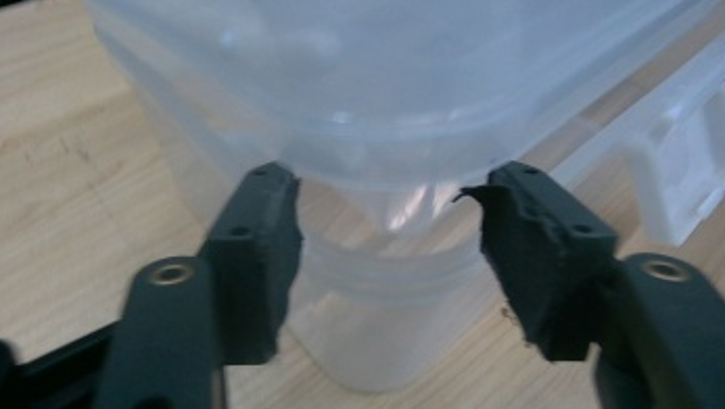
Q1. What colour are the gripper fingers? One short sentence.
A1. The gripper fingers are black.

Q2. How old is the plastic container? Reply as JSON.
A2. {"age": null, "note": "can't tell from the photo"}

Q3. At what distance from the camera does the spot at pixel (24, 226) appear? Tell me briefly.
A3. 23.4 cm.

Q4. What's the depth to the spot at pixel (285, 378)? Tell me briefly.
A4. 19.1 cm, roughly.

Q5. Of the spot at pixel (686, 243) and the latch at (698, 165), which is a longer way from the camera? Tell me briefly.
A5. Looks like the spot at pixel (686, 243).

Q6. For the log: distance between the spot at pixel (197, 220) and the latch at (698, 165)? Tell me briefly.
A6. About 23.9 cm.

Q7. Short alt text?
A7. Gripper around a translucent plastic container

